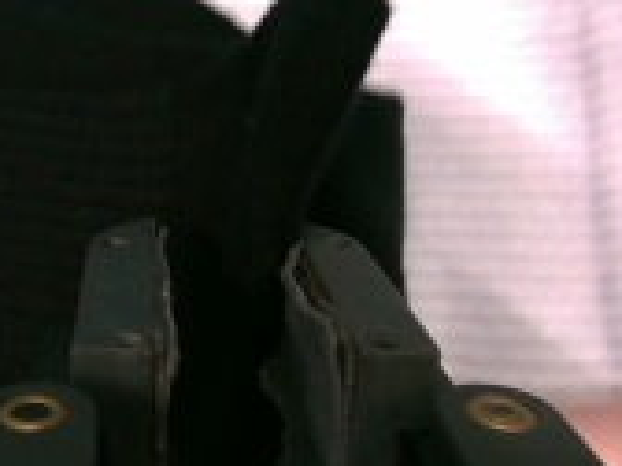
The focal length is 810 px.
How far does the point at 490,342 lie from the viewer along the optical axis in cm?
13.4

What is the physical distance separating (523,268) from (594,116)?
0.026 meters

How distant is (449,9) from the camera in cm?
14.7

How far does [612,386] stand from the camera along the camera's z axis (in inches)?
5.15

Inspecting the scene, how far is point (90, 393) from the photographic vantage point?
0.073 m

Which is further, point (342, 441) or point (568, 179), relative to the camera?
point (568, 179)

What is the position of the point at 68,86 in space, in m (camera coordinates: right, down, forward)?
(-0.036, -0.022, 0.116)

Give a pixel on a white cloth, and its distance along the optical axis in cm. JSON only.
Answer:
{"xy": [586, 197], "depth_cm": 13.6}

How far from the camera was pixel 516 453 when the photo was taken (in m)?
0.068

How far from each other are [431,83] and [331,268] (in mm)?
61

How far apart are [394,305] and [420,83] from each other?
0.067 meters

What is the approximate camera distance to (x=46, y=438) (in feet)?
0.209

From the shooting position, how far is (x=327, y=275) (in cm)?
9.1

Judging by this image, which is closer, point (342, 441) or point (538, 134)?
point (342, 441)

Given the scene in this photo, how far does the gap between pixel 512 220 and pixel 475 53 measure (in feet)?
0.096

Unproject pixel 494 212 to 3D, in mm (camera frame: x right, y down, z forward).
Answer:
(28, -3, 137)

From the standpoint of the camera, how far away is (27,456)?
61 millimetres
